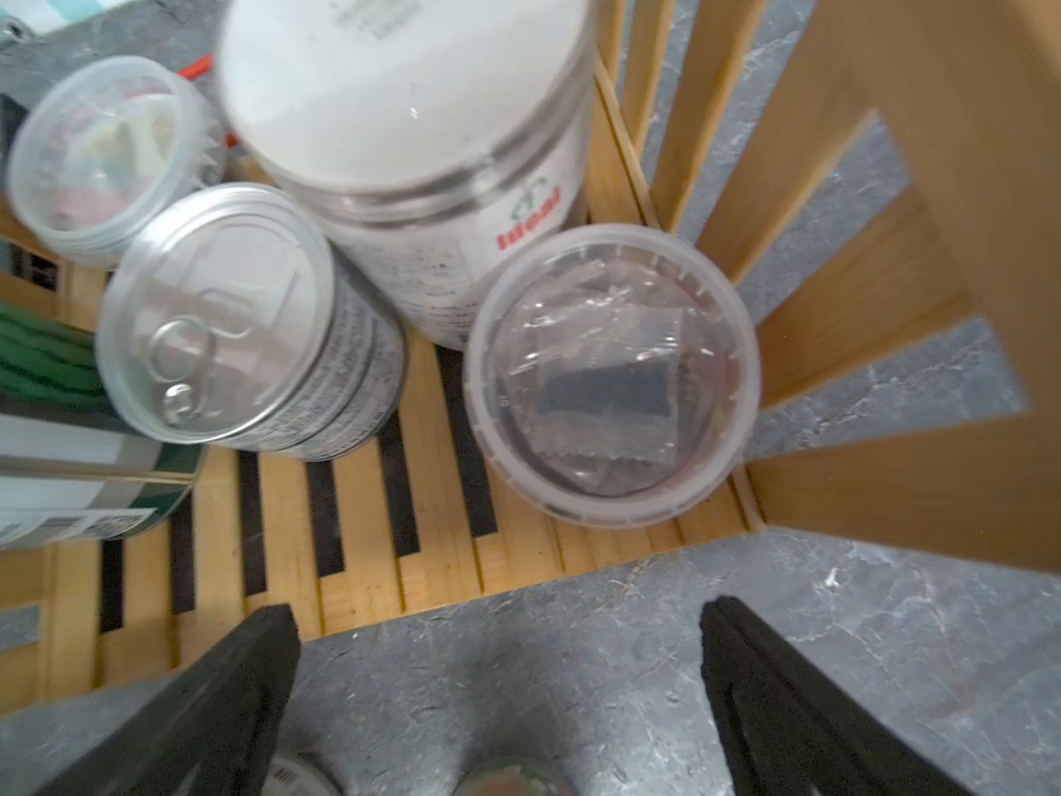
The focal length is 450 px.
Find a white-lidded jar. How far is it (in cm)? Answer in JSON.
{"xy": [119, 142], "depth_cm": 16.0}
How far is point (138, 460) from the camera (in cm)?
16.0
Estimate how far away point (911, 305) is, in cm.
7.6
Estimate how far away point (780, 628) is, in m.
0.164
